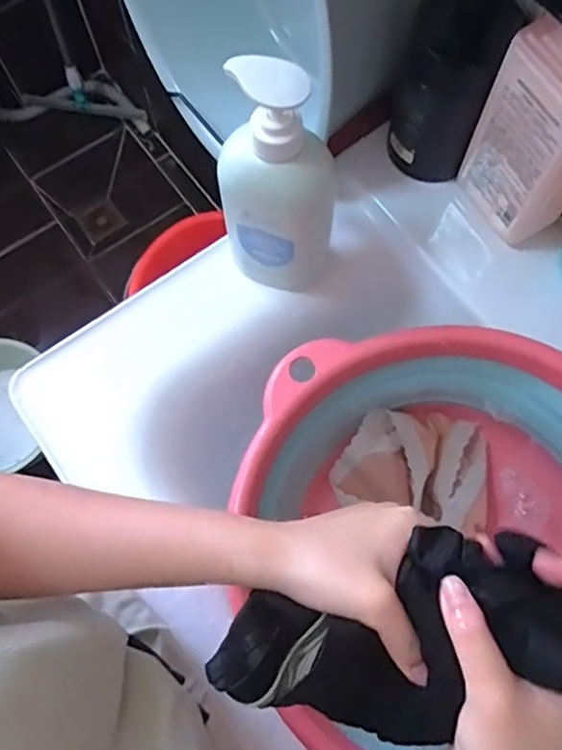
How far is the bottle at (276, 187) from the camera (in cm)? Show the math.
Edges: (275, 57), (275, 288)
Physical size ≈ 17.7 cm
Apparent size = 288 − 57 = 231 px
Focal length ≈ 610 px
Distance = focal length × physical size ÷ apparent size = 610 × 17.7 ÷ 231 = 46.7 cm
